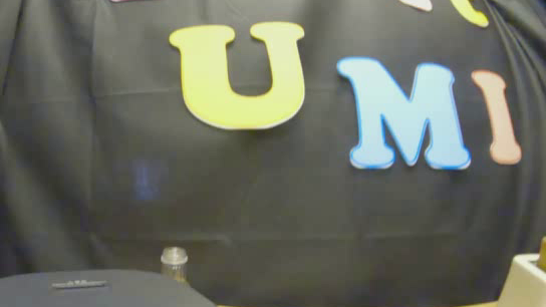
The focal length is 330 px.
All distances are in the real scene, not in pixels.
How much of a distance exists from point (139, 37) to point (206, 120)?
34.0cm

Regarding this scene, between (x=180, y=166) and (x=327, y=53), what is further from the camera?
(x=327, y=53)

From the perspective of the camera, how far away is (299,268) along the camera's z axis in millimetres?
753

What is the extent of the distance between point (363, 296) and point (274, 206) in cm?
37.8

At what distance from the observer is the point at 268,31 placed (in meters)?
0.82

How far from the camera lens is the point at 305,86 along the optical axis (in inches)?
31.89

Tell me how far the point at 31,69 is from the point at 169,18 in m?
0.44

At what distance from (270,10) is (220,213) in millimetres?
640

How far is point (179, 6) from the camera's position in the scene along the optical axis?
82.2 centimetres

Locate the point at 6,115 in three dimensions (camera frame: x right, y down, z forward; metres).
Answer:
(-0.706, -0.150, 0.651)

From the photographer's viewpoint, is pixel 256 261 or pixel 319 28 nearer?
pixel 256 261

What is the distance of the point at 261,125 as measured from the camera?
776 millimetres

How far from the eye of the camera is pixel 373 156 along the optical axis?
80.4 centimetres

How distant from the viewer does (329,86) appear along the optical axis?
816 mm

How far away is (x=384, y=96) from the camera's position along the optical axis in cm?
82.5

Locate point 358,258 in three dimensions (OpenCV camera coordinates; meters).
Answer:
(0.242, 0.280, 0.773)

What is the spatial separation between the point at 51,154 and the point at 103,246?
0.31m

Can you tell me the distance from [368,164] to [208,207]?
1.395 ft

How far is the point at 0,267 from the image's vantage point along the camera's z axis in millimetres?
558

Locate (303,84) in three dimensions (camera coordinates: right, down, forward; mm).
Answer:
(89, -193, 802)
